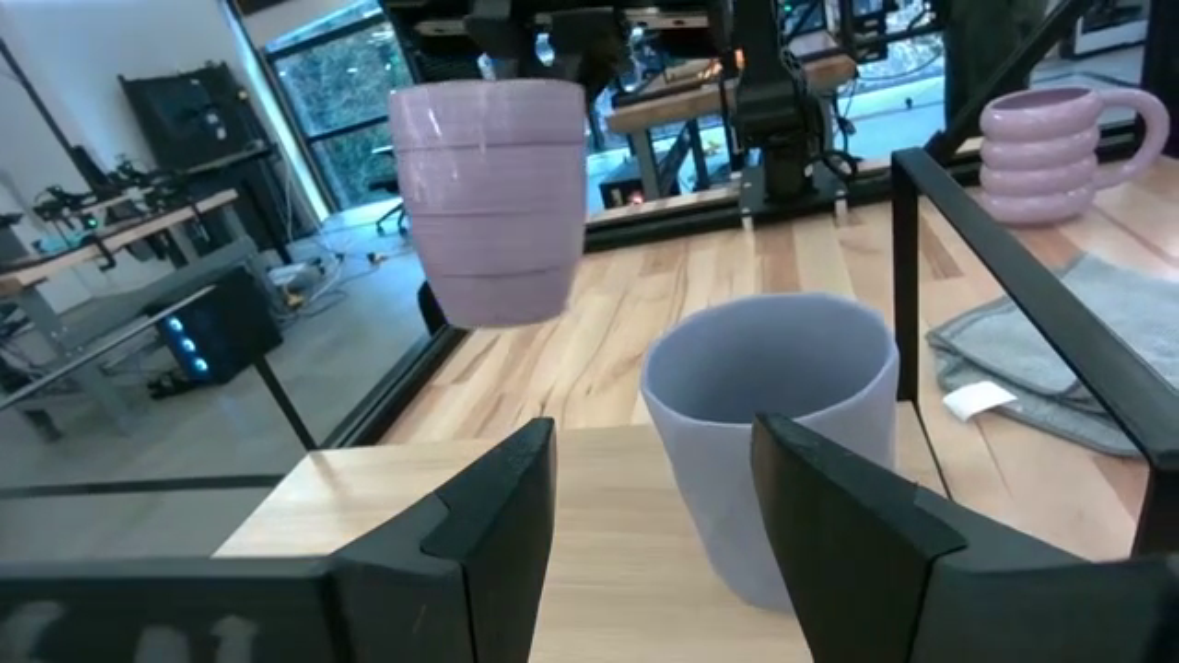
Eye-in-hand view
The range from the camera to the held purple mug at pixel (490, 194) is 239mm.
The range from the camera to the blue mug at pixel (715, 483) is 201mm.
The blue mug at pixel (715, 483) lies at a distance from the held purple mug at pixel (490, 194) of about 140mm.
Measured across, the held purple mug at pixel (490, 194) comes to 76mm.
